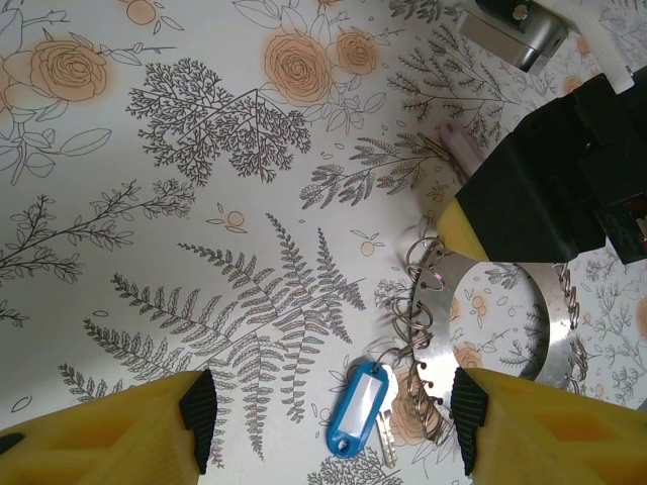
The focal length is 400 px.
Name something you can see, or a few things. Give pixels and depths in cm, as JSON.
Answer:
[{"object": "blue clip", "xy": [359, 409], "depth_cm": 19.8}]

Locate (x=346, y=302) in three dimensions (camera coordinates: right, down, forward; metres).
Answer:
(0.010, 0.031, 0.206)

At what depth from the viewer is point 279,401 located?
183mm

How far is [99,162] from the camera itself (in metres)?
0.162

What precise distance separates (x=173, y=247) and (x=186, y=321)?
3.3cm

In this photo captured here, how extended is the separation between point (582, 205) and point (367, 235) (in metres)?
0.101

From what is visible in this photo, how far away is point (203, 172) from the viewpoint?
0.181 meters

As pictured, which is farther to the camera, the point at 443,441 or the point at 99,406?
the point at 443,441

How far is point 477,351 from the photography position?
9.59 inches

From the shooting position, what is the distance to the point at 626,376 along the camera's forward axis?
31.3cm

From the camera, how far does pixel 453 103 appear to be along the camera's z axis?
0.857ft

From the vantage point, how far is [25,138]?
0.495ft

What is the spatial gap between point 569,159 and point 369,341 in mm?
126

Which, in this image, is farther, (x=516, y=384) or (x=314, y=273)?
(x=314, y=273)

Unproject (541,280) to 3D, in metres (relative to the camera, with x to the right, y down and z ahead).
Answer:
(0.152, 0.026, 0.277)

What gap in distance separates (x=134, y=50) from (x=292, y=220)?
104 millimetres

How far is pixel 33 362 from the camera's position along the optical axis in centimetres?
14.3
